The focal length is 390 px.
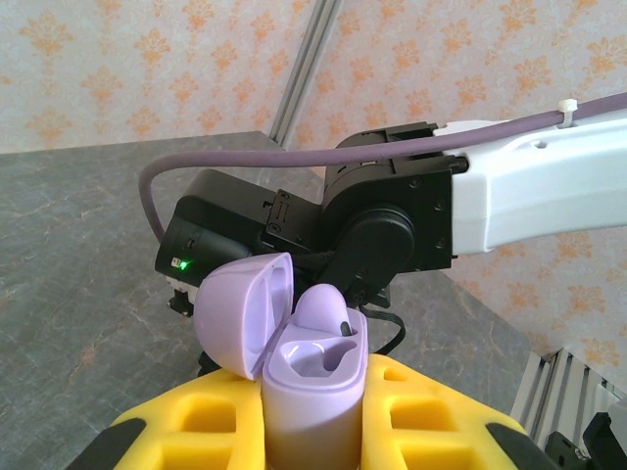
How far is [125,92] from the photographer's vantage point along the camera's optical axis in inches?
23.79

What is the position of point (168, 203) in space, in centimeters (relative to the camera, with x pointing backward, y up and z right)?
(-57.1, 4.9, -20.9)

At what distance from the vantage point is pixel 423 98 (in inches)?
28.31

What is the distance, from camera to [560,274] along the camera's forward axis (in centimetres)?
64.8

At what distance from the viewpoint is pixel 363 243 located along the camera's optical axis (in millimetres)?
180

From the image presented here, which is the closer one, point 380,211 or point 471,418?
point 471,418

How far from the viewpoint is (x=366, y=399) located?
2.74 inches

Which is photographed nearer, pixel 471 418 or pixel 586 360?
pixel 471 418

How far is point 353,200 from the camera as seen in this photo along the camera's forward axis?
0.599 feet

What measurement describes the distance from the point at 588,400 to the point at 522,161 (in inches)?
23.61

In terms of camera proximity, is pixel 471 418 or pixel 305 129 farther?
pixel 305 129

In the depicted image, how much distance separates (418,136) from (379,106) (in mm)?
606

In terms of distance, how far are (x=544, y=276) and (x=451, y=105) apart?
1.127 feet

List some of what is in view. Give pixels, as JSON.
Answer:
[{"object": "open lilac case", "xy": [313, 376]}]

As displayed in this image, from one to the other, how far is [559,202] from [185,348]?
357 mm

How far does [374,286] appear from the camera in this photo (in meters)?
0.197

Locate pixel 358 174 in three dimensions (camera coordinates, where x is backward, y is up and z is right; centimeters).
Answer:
(-18.5, 2.9, 2.4)

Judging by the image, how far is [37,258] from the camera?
0.415m
